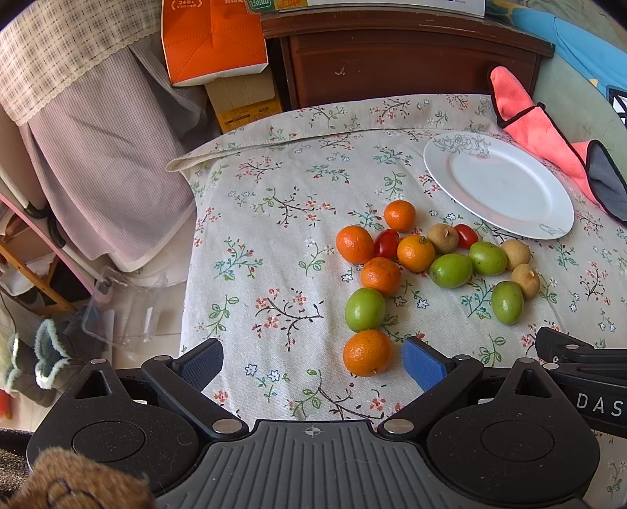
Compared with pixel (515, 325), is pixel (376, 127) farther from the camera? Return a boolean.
true
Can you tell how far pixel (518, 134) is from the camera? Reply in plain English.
Judging by eye, pixel (518, 134) is 350 mm from the camera.
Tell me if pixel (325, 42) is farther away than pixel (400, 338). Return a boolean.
true
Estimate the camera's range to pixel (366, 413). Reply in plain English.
The distance between the lens and pixel (366, 413) is 181 mm.
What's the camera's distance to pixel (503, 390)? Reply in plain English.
From the lens, pixel (503, 390) is about 67 mm away.
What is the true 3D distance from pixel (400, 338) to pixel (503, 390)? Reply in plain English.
From pixel (400, 338) to pixel (503, 390) it is 141 mm.
